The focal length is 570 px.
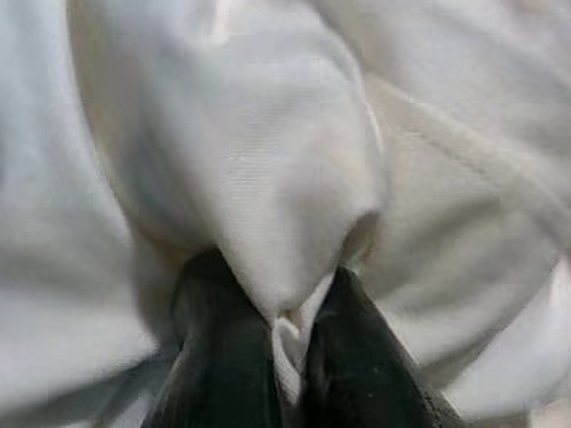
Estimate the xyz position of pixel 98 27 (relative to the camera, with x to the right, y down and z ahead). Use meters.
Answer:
(-0.031, -0.031, 0.095)

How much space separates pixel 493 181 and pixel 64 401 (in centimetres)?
8.2

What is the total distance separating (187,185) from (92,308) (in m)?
0.032

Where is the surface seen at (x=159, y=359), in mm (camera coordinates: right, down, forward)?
(-22, 25, 96)

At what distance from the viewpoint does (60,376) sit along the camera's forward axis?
92 millimetres

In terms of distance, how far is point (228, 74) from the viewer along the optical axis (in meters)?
0.083

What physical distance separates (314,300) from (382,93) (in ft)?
0.130

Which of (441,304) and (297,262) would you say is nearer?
(297,262)

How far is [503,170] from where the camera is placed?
3.85 inches

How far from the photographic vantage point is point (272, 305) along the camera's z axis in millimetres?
74

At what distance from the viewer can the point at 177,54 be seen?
0.084 meters

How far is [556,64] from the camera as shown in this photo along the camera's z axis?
0.356 feet

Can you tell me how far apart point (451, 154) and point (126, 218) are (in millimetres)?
54

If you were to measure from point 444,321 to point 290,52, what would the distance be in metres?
0.053

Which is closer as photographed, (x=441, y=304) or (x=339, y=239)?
(x=339, y=239)

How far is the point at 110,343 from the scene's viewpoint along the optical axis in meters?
0.094

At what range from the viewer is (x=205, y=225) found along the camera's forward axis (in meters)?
0.079

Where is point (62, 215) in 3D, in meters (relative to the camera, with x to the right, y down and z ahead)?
(-0.037, 0.000, 0.091)

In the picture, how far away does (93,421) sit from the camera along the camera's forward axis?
0.321ft

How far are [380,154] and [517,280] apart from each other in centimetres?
3.7
